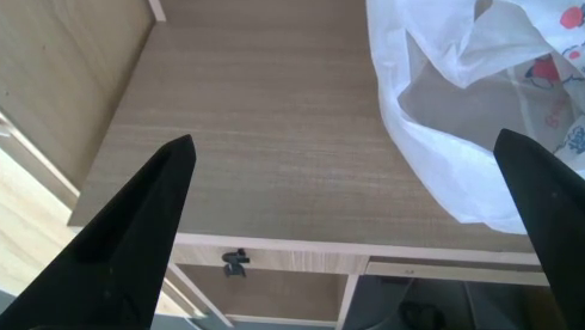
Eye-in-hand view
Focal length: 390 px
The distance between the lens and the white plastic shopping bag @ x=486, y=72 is 46cm.
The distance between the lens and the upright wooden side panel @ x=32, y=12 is 35cm.
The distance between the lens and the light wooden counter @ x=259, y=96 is 48cm.
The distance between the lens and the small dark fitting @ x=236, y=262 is 42cm.
